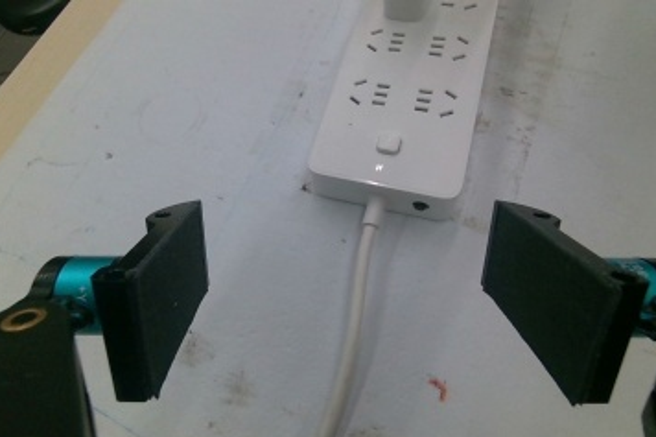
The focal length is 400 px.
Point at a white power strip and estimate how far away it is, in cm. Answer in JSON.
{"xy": [397, 126], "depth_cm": 22.6}
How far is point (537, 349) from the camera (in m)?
0.09
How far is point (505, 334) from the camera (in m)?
0.20
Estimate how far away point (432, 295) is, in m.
0.21
